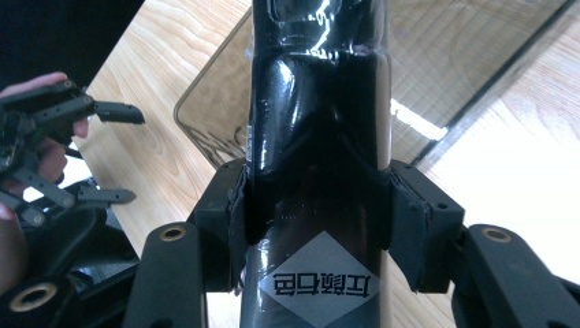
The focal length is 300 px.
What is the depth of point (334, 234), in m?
0.08
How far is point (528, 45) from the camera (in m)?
0.20
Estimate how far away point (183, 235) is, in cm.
6.7
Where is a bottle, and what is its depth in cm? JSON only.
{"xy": [319, 126], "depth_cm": 7.7}
